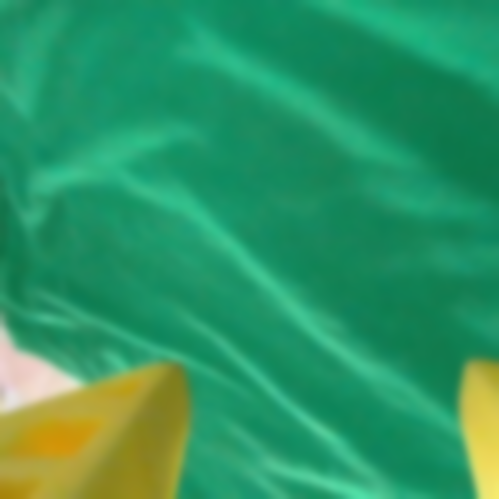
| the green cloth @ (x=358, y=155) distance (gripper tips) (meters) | 0.068 |
